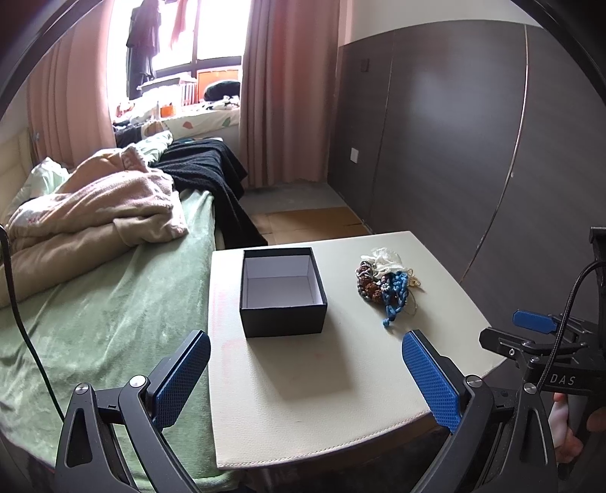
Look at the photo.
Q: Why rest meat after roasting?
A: Resting lets the juices settle so the meat stays moist when cut.
Q: Are the camera and the open black box at column 282, row 290 separated by more than 70 cm?
A: No
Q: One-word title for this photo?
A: Bedroom
Q: Note to self: check how much farther the dark panelled wall at column 473, row 132 is from the camera than the point at column 181, row 357. Use a full sentence.
A: Seen from the camera, the dark panelled wall at column 473, row 132 lies further off than the point at column 181, row 357 by about 44.7 cm.
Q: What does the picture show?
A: A gripper's blue-padded jaws face a cream table holding an open black box and a bundle of beaded or braided strands, next to a bed with green bedding.
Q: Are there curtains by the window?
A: Yes, pink curtains hang by the window.
Q: Check which of the green sheet at column 106, row 303 and the cream table at column 322, row 379 is farther from the camera. Use a full sentence.
A: Between the green sheet at column 106, row 303 and the cream table at column 322, row 379, the more distant from the lens is the green sheet.
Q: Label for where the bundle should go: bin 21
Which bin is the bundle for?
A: The bundle is for bin 21.
